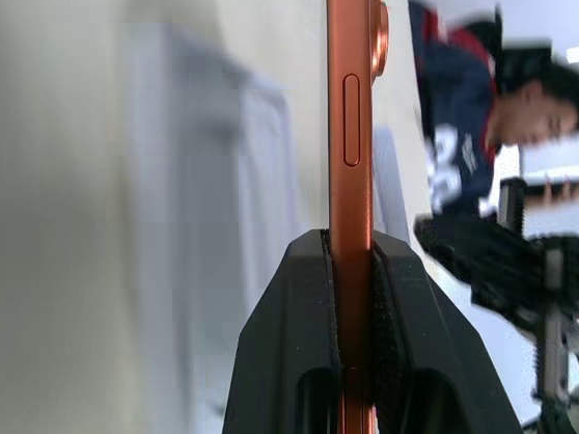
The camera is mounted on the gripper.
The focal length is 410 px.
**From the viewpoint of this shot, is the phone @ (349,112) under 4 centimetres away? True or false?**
false

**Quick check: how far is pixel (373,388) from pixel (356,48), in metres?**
0.066 metres

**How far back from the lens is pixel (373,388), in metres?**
0.078 metres

